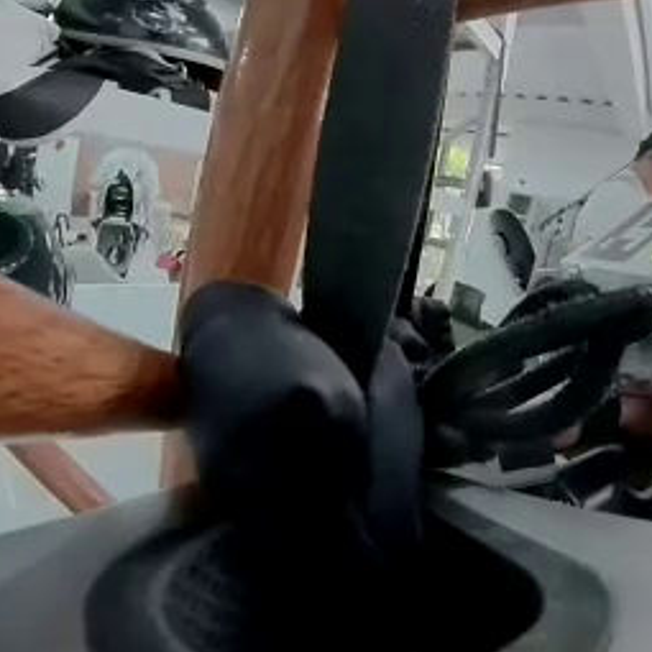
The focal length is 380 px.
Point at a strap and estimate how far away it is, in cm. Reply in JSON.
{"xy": [379, 131], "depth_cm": 8.6}
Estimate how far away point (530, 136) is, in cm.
386.2
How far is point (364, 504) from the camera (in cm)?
7.9
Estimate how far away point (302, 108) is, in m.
0.098
